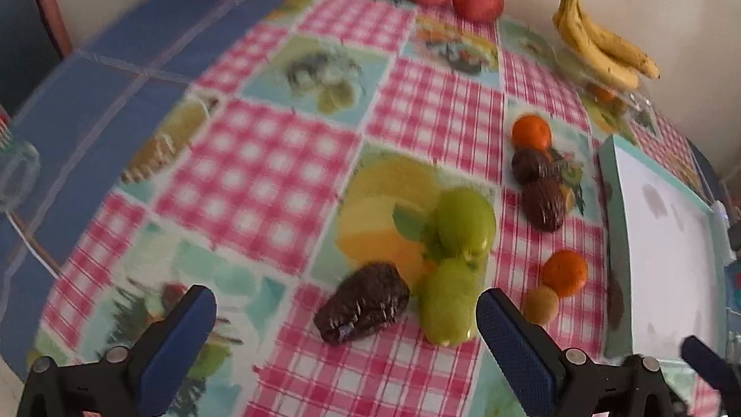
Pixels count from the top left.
### If a laser pointer's dot moved from the wrinkled dark fruit at (373, 296) to the orange at (563, 273) on a screen displaying this picture, would it travel left or right?
(a) right
(b) left
(a)

### If the orange at (563, 273) stays put and the wrinkled dark fruit at (373, 296) is nudged so they touch, which way is the wrinkled dark fruit at (373, 296) nudged, right or left, as the camera sees it?
(a) right
(b) left
(a)

